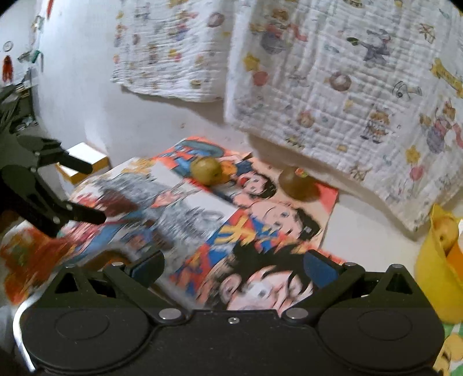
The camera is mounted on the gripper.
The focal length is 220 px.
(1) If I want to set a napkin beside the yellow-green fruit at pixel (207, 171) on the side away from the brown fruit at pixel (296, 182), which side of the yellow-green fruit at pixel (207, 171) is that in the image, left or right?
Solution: Left
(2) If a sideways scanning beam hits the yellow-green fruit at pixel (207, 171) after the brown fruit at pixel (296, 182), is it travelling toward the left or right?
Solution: Left
